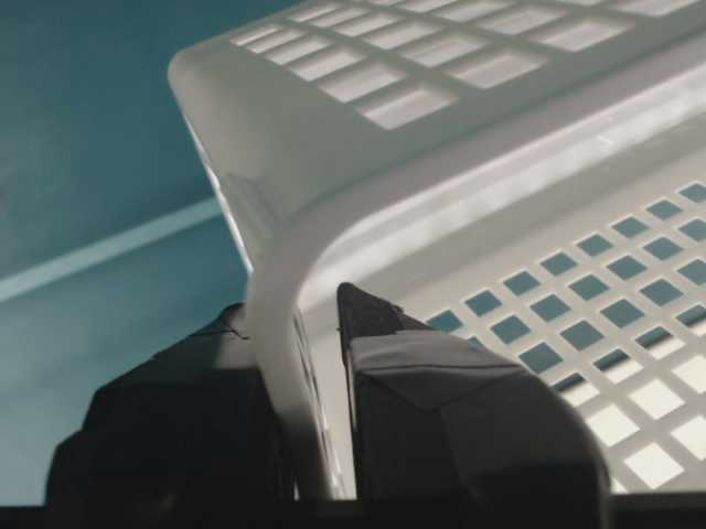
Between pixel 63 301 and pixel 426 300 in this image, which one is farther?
pixel 63 301

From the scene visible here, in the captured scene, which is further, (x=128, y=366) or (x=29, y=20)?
(x=128, y=366)

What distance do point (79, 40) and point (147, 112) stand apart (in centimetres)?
5.8

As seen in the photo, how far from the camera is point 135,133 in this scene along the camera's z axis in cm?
45.5

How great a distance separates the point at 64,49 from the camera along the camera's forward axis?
16.77 inches

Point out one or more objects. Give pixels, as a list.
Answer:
- basket (330,132)

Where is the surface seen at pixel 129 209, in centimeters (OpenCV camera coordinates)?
(-14.1, -3.4, 46.9)

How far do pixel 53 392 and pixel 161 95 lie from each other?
0.721 feet

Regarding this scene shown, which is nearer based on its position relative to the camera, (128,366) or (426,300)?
(426,300)

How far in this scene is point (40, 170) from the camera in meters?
0.443

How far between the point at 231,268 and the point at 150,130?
0.113 metres

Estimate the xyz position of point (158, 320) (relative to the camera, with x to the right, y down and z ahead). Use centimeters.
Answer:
(-12.9, 4.3, 49.9)

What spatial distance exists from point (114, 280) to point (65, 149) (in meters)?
0.094

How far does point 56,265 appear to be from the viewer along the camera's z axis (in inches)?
18.25

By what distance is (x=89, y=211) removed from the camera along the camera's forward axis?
1.512ft

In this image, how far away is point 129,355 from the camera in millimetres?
500

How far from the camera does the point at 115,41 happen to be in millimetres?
434

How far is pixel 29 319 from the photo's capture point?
0.468 meters
